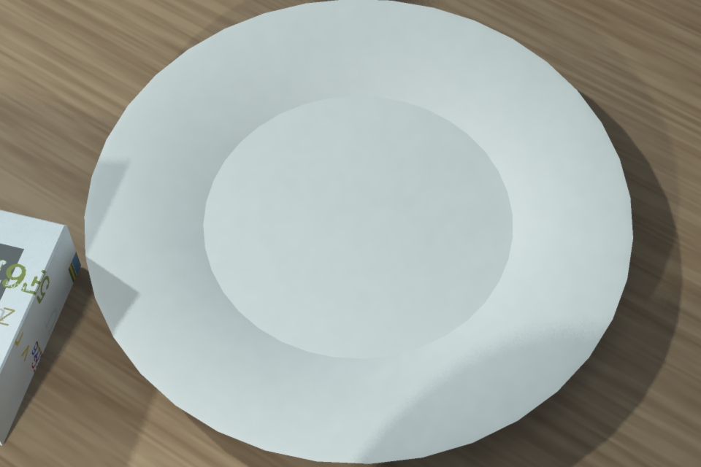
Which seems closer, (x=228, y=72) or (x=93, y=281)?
(x=93, y=281)

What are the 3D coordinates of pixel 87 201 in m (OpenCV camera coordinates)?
(-0.115, -0.014, 0.592)

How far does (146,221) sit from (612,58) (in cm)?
23.6

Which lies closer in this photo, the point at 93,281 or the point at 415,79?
the point at 93,281

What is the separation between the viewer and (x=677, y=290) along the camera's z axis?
0.583 metres

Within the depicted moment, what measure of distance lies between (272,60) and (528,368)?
0.195 metres

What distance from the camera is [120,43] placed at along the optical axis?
2.156 ft

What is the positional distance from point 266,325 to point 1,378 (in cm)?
11.1

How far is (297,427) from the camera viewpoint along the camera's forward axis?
0.537 m

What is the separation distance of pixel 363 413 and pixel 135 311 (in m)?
0.105

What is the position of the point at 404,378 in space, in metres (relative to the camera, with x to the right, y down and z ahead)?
(0.022, 0.059, 0.553)

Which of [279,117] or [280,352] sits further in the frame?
[279,117]

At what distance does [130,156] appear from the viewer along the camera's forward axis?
60.6 centimetres

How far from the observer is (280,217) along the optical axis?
59.9 centimetres

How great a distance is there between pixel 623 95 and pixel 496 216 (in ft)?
0.312

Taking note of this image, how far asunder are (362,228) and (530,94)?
103 millimetres

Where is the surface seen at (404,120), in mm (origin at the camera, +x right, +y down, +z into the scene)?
(25, -53, 627)

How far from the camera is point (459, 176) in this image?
61.0 cm

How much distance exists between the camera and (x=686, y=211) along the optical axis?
0.604 m

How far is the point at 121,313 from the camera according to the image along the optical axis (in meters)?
0.564

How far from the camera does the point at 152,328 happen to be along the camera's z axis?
0.561 meters
